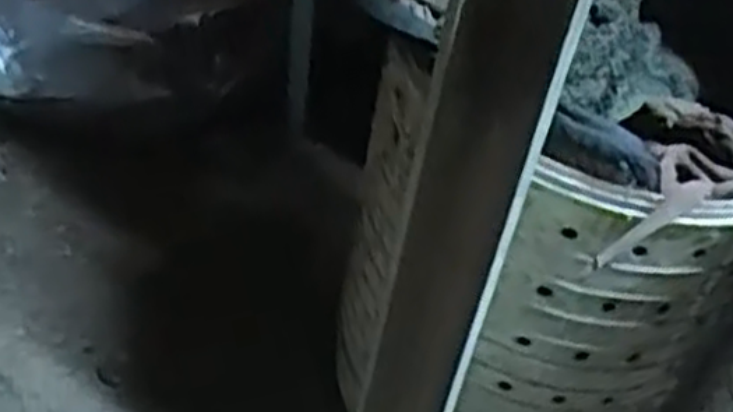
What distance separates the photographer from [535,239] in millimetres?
533

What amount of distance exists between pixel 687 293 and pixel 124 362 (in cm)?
47.5

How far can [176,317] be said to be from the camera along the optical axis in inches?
34.93

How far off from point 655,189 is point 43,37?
582mm

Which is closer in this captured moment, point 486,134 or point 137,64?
point 486,134

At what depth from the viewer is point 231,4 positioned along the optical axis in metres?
0.958

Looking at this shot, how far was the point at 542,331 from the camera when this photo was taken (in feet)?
1.926

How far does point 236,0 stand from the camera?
0.956 metres

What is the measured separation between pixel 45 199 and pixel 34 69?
4.71 inches

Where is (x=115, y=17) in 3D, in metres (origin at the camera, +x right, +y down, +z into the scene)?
(-0.223, -0.167, 0.905)

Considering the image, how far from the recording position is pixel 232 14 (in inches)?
37.89

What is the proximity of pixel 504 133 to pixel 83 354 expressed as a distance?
0.500 meters

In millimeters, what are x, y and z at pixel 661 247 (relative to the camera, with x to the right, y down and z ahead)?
(144, 20, 521)

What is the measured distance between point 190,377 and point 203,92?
0.878ft

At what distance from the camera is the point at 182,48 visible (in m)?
0.917

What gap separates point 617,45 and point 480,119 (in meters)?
0.114

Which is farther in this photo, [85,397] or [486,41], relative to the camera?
[85,397]

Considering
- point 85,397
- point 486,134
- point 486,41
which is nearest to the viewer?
point 486,41

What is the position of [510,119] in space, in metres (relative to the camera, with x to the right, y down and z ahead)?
(0.064, -0.039, 0.470)

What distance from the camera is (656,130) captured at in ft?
1.734

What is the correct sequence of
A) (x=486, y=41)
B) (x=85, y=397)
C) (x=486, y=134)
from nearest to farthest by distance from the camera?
1. (x=486, y=41)
2. (x=486, y=134)
3. (x=85, y=397)

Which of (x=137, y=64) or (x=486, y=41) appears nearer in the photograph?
(x=486, y=41)

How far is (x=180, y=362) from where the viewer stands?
85.6 centimetres
